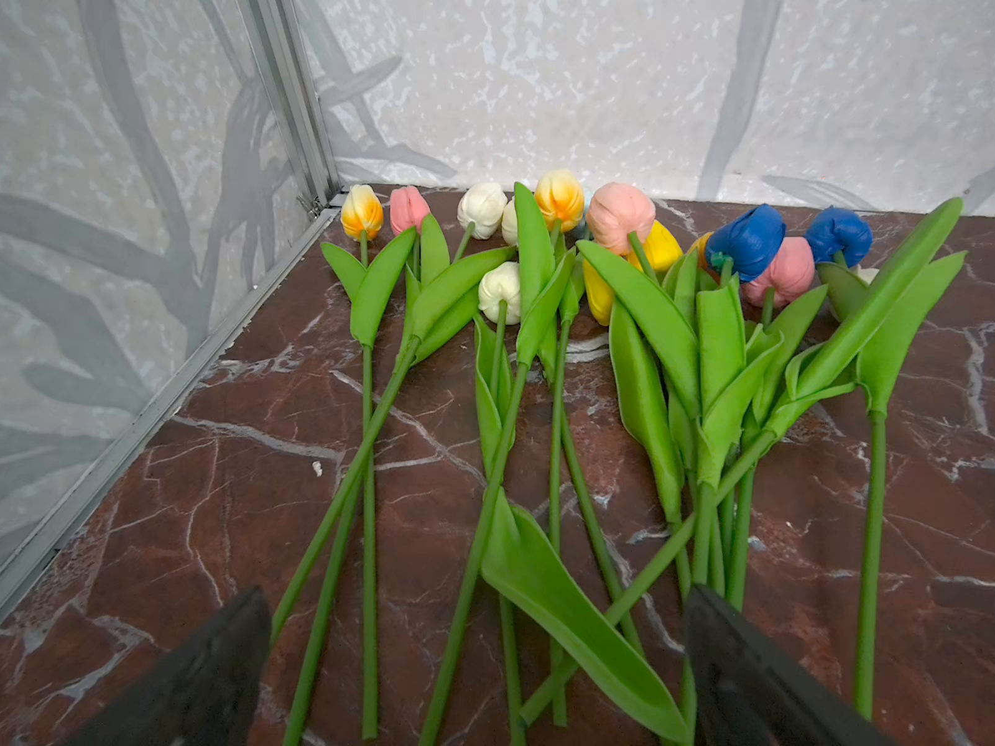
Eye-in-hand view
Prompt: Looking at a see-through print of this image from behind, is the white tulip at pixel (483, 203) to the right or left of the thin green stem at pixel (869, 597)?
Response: right

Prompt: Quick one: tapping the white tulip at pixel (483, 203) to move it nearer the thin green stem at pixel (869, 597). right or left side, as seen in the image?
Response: left

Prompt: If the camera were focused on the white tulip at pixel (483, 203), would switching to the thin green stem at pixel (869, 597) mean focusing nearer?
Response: yes

